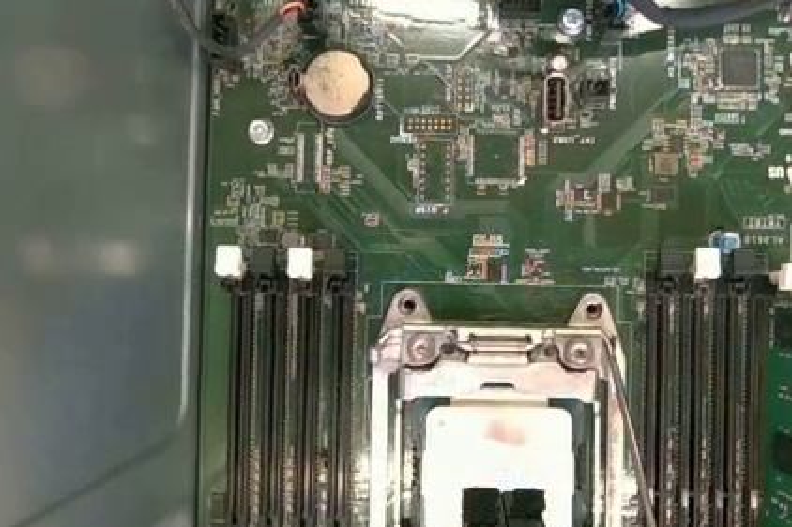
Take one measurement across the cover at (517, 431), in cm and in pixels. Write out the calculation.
Actual size ≈ 7.8 cm
Edge pixels: (372, 435), (633, 428)
Size in pixels = √((633 - 372)² + (435 - 428)²) = 261 px
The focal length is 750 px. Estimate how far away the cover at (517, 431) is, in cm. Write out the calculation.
Depth = focal length · actual size / size in pixels = 750 · 7.8 / 261 = 22.4 cm
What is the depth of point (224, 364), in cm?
22.7
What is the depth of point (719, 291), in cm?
21.9
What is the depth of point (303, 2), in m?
0.211
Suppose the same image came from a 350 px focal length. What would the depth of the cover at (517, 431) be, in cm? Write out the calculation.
Depth = focal length · actual size / size in pixels = 350 · 7.8 / 261 = 10.5 cm
